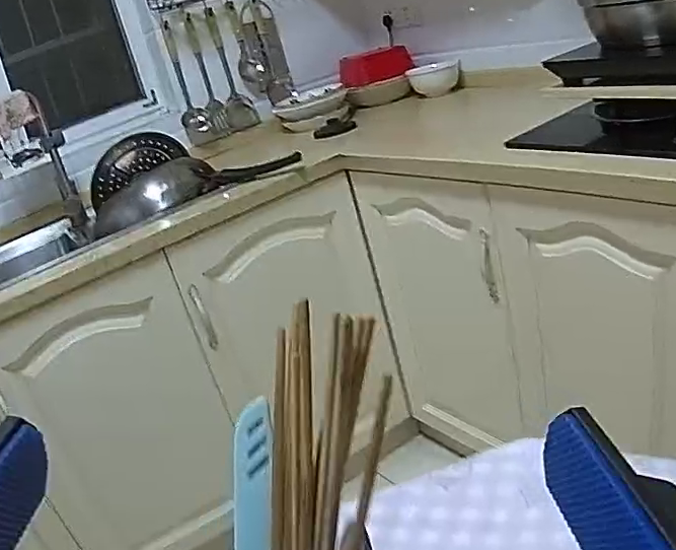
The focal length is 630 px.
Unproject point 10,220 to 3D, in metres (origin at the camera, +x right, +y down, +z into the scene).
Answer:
(-0.873, -0.138, 1.509)

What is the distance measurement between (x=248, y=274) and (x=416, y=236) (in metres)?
0.347

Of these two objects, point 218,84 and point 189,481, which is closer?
point 189,481

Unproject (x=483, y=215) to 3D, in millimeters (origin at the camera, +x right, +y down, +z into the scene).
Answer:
(252, -101, 1058)

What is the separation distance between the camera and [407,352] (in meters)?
1.480

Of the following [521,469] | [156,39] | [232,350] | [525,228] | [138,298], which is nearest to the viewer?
[521,469]

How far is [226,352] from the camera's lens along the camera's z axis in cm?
127.6

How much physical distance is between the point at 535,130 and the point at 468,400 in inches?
24.16

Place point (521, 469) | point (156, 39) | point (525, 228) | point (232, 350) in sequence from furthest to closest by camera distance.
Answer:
point (156, 39), point (232, 350), point (525, 228), point (521, 469)

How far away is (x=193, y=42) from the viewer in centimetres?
168.1

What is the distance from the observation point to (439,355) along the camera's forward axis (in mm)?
1377

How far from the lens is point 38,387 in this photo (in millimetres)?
1072

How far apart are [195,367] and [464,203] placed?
622mm

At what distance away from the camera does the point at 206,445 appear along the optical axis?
1296mm

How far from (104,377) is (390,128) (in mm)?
849

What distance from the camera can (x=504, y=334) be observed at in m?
1.151

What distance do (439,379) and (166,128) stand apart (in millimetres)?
1034

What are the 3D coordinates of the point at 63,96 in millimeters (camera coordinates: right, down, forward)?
(-774, -499, 1599)

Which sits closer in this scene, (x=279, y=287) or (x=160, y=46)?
(x=279, y=287)

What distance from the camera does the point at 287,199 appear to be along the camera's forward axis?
129.3 centimetres

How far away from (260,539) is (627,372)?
0.785 m

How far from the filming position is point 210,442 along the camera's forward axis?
1.298m

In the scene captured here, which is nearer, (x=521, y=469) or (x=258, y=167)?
(x=521, y=469)
